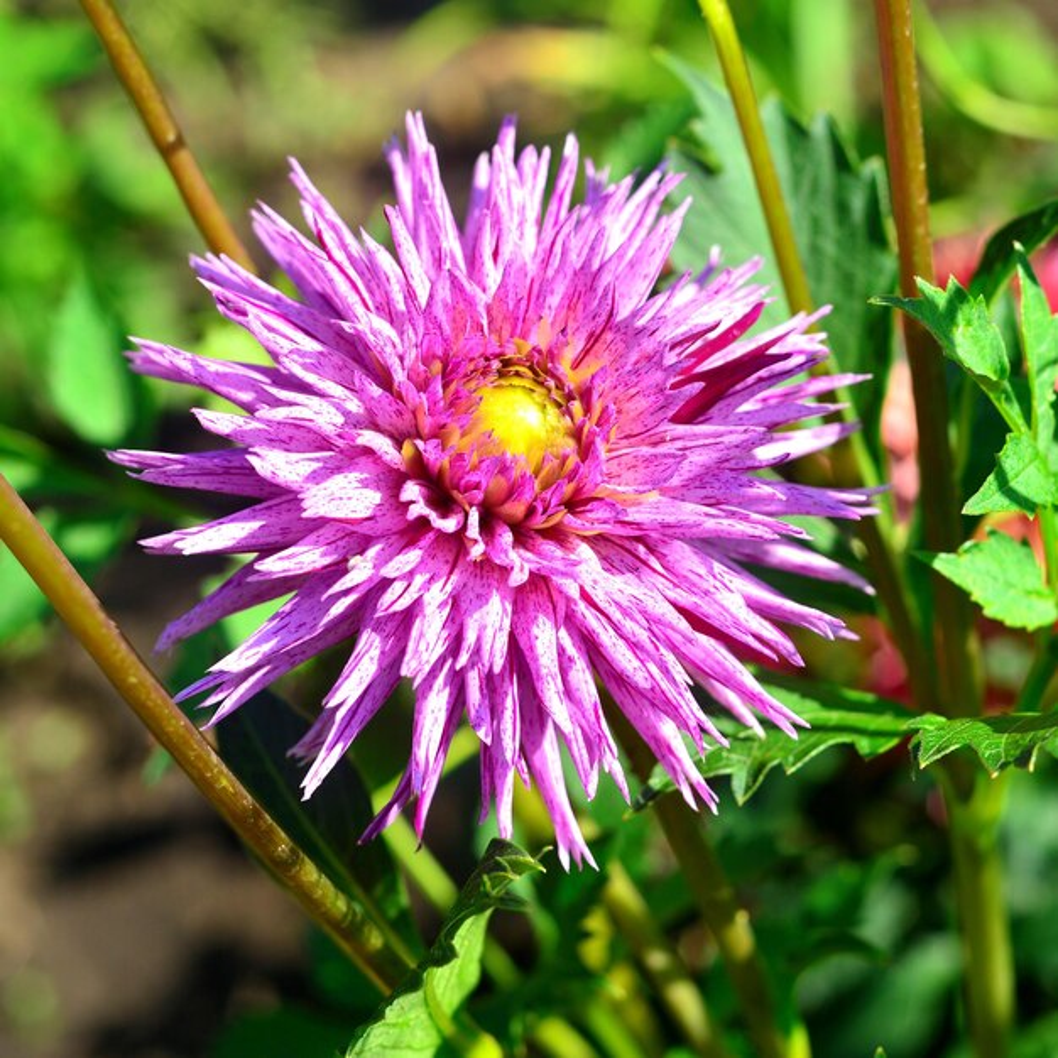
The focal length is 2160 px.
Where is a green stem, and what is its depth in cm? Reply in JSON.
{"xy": [661, 964], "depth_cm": 46.7}
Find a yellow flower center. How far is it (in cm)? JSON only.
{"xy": [521, 421], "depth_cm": 37.6}
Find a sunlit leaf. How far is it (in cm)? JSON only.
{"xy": [788, 752], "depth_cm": 37.4}
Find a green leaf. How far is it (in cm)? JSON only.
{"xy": [817, 222], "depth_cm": 44.8}
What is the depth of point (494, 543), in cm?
35.9
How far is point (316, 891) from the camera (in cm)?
36.2
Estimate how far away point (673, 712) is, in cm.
35.3
